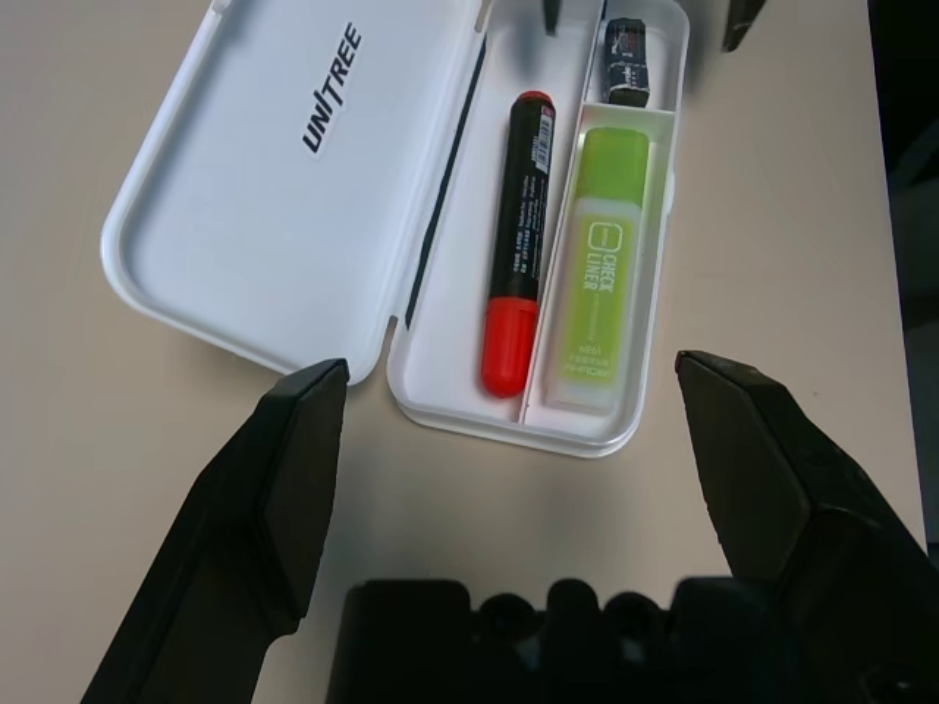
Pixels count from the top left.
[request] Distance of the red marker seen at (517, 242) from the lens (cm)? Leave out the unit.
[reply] 21
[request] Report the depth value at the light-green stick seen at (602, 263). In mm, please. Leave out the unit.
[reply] 206
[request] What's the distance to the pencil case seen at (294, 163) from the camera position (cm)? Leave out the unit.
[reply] 18
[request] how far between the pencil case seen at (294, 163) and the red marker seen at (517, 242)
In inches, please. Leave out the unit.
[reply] 3
